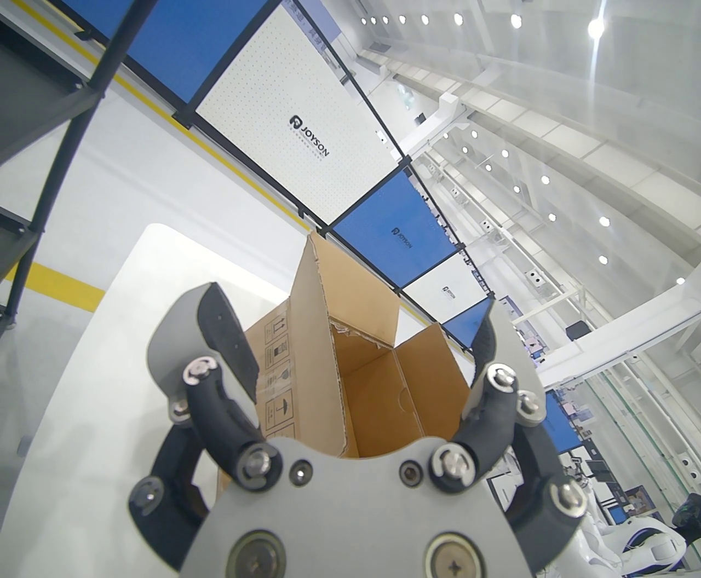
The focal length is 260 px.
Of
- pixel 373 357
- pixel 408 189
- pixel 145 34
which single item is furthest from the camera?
pixel 408 189

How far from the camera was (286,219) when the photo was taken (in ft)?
7.691

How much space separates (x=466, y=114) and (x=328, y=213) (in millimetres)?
5555

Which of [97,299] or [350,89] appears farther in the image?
[350,89]

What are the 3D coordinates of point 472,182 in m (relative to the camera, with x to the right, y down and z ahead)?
(3.029, -2.811, 6.808)

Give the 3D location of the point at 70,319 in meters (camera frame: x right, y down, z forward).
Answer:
(-0.910, 0.097, 0.772)

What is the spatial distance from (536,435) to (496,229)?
286.26 inches

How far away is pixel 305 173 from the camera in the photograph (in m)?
2.348

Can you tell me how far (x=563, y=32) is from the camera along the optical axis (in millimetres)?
3482

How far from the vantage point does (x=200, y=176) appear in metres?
1.730

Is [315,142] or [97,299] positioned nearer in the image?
[97,299]

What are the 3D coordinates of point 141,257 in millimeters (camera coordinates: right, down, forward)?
(-348, -51, 406)

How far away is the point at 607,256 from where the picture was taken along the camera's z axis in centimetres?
506.3

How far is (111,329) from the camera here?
320mm

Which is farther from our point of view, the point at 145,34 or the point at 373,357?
the point at 145,34

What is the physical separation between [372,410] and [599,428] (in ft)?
23.654

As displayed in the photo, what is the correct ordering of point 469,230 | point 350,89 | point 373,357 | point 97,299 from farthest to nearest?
point 469,230 → point 350,89 → point 97,299 → point 373,357

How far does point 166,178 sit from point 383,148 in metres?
1.692

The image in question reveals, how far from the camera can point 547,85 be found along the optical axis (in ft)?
14.304

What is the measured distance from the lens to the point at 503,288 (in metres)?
6.130

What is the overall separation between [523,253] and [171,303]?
7.144m

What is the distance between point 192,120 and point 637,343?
6572 millimetres

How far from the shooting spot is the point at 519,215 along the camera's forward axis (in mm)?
6451
